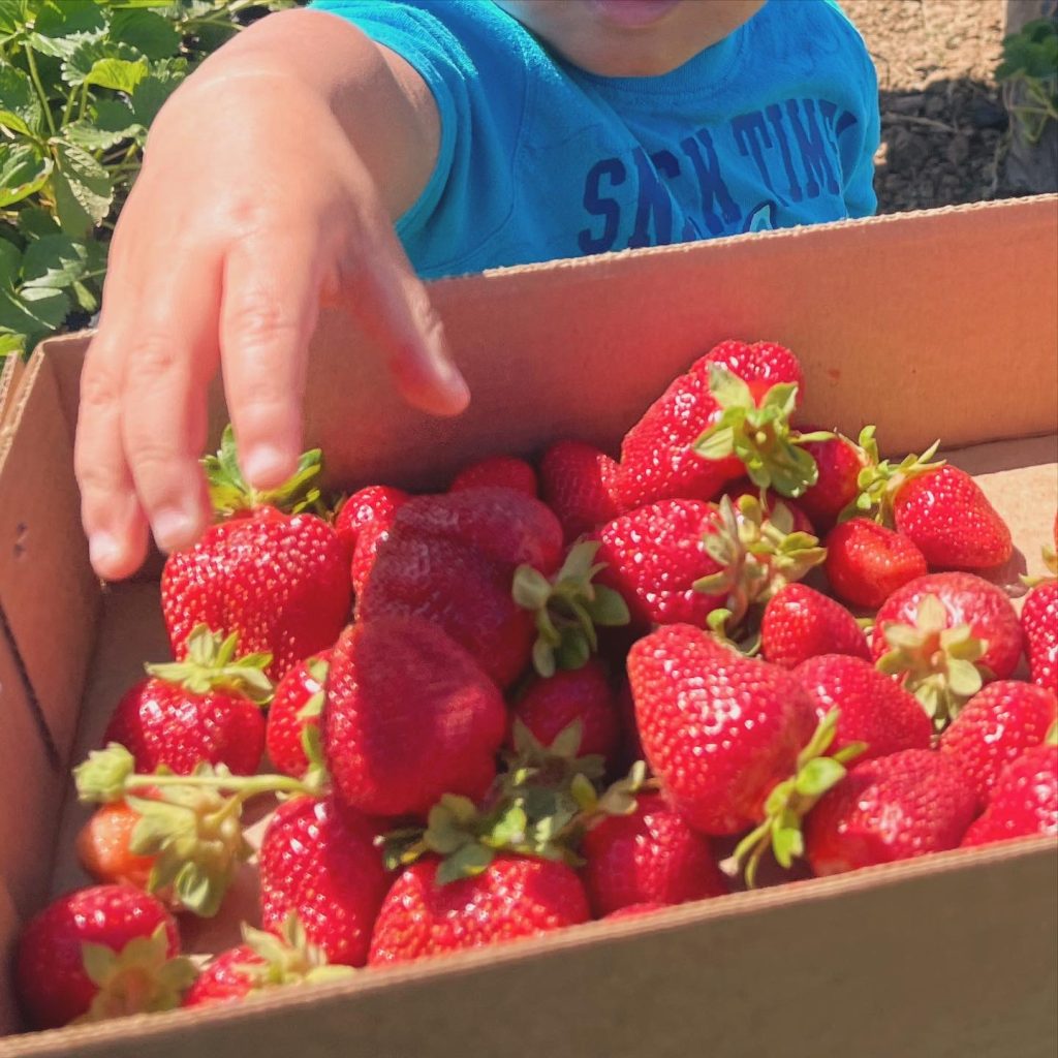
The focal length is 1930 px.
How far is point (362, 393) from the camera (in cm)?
40.7
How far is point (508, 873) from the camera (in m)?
0.321
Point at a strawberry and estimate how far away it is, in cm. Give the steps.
Position in the image: (259, 570)
Endpoints: (225, 431), (291, 665)
Size in pixels = √((291 - 225)² + (665 - 431)²) = 243 px
Actual size ≈ 4.7 cm
Distance from the camera = focal length · actual size / size in pixels = 1930 · 4.7 / 243 = 37.3 cm
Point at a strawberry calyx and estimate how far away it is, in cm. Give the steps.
Position in the image: (792, 802)
Endpoints: (744, 876), (839, 711)
Size in pixels = √((839 - 744)² + (876 - 711)²) = 190 px
Actual size ≈ 3.1 cm
Distance from the camera = focal length · actual size / size in pixels = 1930 · 3.1 / 190 = 31.5 cm
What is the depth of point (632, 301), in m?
0.409
